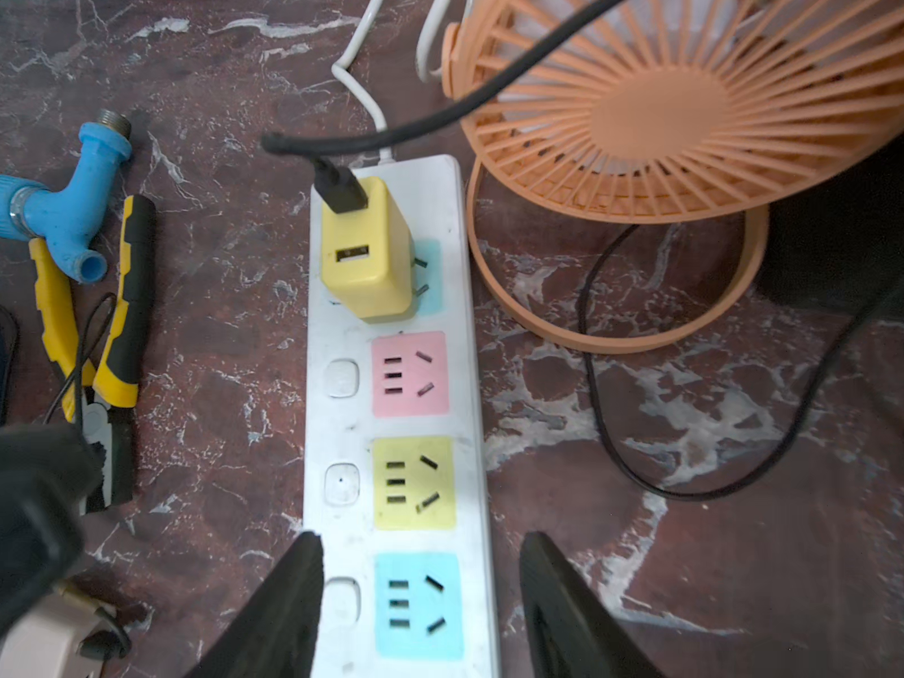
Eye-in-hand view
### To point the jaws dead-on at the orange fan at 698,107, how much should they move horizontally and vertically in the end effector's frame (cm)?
It's 8.4 cm to the right and 9.4 cm up.

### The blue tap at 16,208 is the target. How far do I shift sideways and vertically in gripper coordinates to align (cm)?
The sideways and vertical offset from the gripper's axis to the blue tap at 16,208 is 25.3 cm to the left and 4.8 cm up.

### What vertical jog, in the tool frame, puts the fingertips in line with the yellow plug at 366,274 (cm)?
Go 4.6 cm up.

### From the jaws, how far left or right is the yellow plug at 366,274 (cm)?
2.0 cm to the left.

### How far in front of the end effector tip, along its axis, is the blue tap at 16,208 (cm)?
17.9 cm in the pointing direction.

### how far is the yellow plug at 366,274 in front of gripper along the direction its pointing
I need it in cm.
6.5 cm more.

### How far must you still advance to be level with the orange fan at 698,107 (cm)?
Roughly 7.1 cm ahead of the tips.

